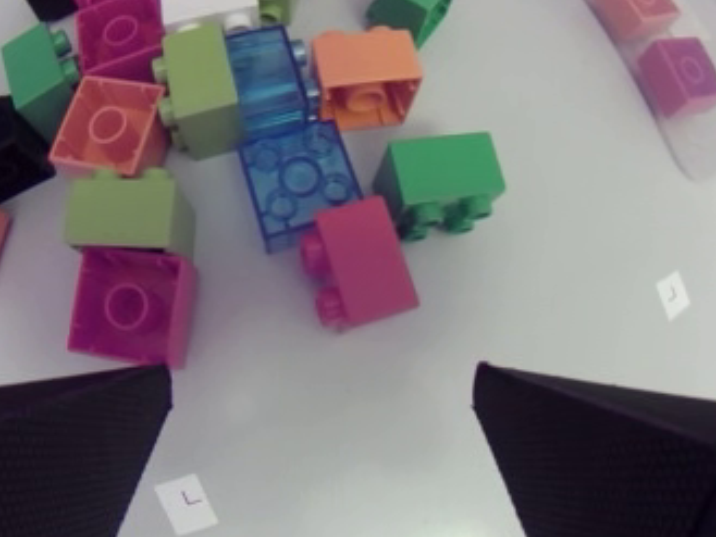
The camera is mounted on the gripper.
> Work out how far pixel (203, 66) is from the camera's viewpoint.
13.2 cm
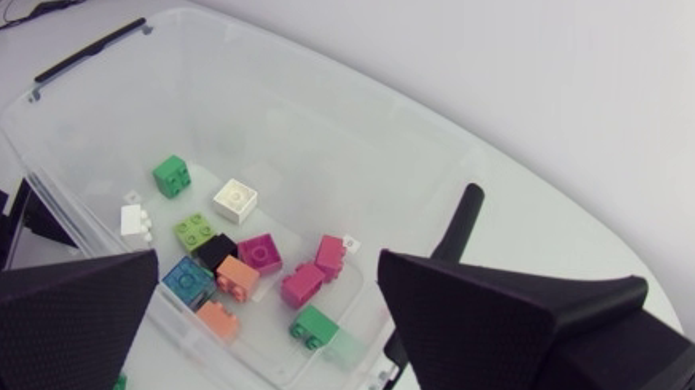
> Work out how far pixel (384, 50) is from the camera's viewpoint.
51.2 cm
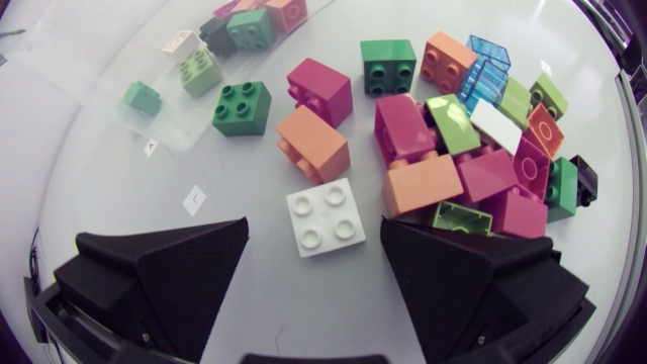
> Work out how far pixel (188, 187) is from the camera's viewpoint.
14.8 cm
